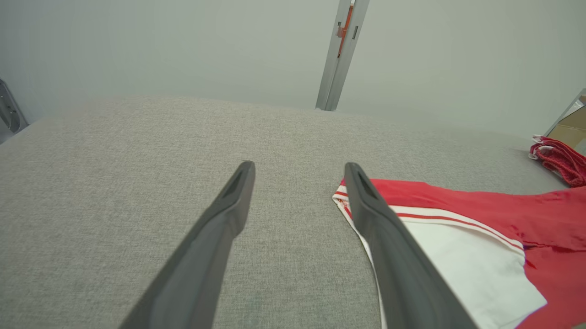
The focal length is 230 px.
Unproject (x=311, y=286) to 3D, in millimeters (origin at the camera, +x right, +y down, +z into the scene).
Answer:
(14, 105, 175)

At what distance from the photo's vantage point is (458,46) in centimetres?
67.1

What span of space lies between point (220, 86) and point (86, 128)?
448mm

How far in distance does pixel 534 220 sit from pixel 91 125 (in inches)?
23.19

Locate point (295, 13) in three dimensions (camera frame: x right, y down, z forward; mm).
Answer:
(2, -388, 590)

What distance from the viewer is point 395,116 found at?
0.802m

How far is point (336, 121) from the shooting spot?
0.409 metres

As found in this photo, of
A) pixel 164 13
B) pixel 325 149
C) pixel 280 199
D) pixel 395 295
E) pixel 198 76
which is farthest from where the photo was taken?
pixel 198 76

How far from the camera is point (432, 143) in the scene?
395 millimetres

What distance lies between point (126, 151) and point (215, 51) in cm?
47.7

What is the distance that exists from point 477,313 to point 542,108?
112.8 cm

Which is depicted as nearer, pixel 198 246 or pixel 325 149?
pixel 198 246

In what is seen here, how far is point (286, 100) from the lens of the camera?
2.431 feet

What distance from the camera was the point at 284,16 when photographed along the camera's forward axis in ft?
1.947

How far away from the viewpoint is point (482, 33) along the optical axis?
651mm

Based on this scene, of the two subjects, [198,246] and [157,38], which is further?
[157,38]

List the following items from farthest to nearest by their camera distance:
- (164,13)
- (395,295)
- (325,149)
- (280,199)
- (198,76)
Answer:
(198,76) > (164,13) > (325,149) > (280,199) > (395,295)

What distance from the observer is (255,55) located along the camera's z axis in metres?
0.648

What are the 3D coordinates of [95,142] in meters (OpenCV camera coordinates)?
(-0.251, -0.017, 0.268)

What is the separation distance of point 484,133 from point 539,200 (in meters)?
0.255

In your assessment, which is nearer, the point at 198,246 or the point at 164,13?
the point at 198,246

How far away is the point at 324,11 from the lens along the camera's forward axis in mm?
593

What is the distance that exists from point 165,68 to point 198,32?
0.506 ft
